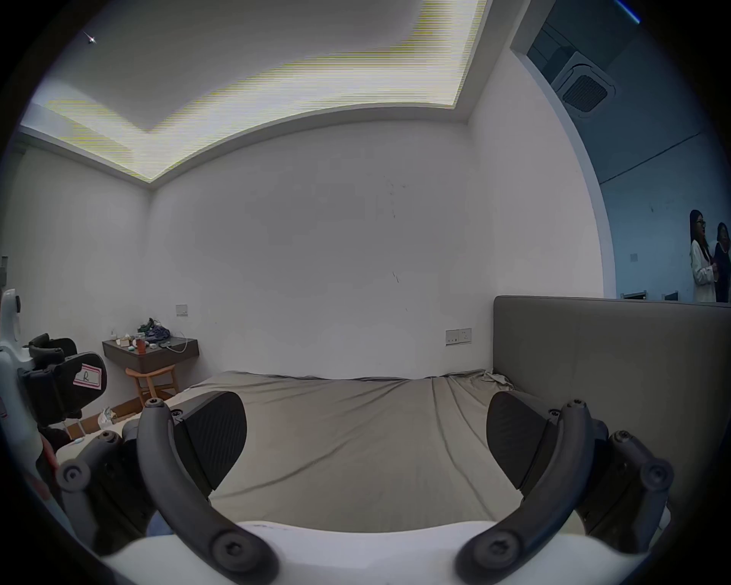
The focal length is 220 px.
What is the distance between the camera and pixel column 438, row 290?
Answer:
130.4 centimeters
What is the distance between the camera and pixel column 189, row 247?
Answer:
142.9 centimeters
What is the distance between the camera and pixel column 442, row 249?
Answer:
129.9 centimeters
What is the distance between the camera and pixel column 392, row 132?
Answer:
130.9 centimeters
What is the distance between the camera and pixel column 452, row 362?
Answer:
129.9 centimeters
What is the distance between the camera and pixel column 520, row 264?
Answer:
99.5 centimeters
